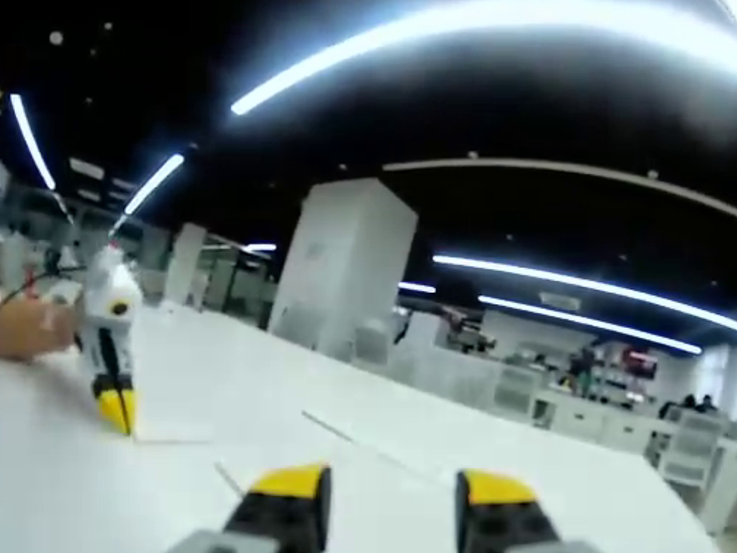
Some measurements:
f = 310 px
Pixel 378,198 vs pixel 256,444, which is nearer the lens?
pixel 256,444
distance camera pixel 579,274
[metres] Digits only.
3.72
is pixel 442,385 further away than 2.1m from cam
Write 1 for yes and 0 for no.
0
What is the distance between pixel 256,444 and pixel 442,385, measured point to point in metres? Digits only.
0.90
What depth would a depth sensor at the camera report for pixel 173,458 in metres? Digits only.
0.22
So how far away from us is pixel 603,416 in this picture in metres? Digits only.
1.38
Where along the depth axis is pixel 550,271, counting from the camera in metres? Digits only.
3.88
